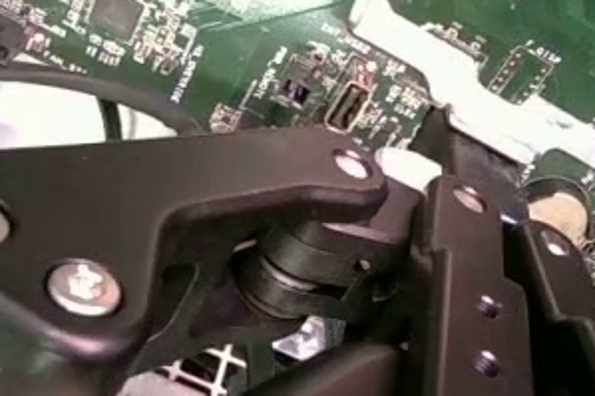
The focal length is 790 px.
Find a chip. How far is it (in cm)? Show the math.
Location: (116, 12)
Edges: (95, 4), (138, 25)
Span in pixels = √((138 - 95)² + (25 - 4)²) = 48 px
Actual span ≈ 1.1 cm
Distance from the camera = focal length × actual span / span in pixels = 790 × 1.1 / 48 = 18.1 cm
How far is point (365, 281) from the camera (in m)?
0.114
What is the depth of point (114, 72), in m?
0.199
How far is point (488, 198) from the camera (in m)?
0.126
